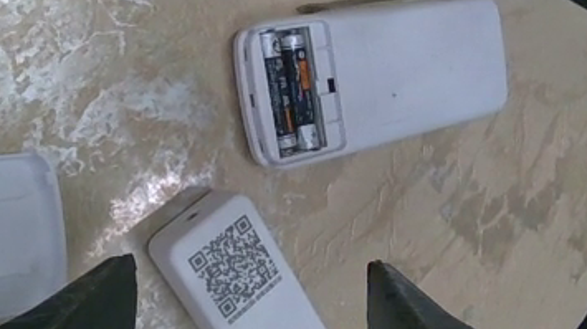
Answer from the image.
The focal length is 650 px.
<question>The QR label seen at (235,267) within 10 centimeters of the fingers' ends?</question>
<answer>Yes</answer>
